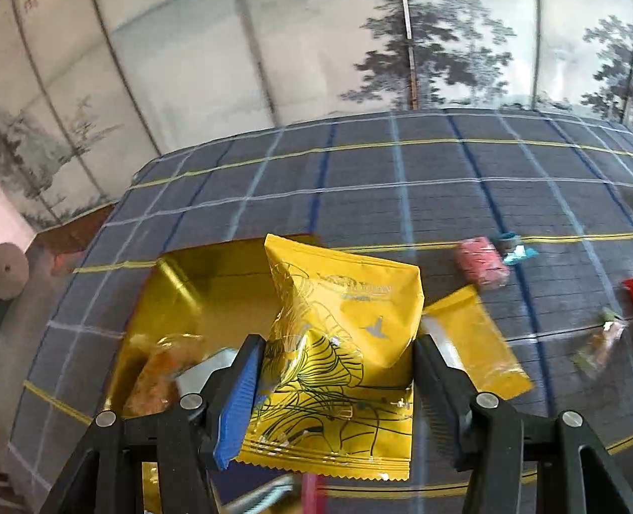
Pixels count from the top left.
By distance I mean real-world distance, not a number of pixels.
Q1. need distance the spot at [131, 307] to the spot at [172, 353]
A1. 5.2 inches

Q2. What depth would a depth sensor at the camera report for the spot at [92, 312]?
A2. 13.2 inches

Q3. how far apart the spot at [572, 118] and the spot at [372, 331]
A3. 26.4 inches

Q4. Depth to the spot at [372, 331], please.
A4. 4.3 inches

Q5. If I'm looking through this camera, how far away is the spot at [327, 243]?
A5. 12.6 inches

Q6. is the spot at [510, 338] nearer to camera compared to the spot at [131, 307]
A6. Yes

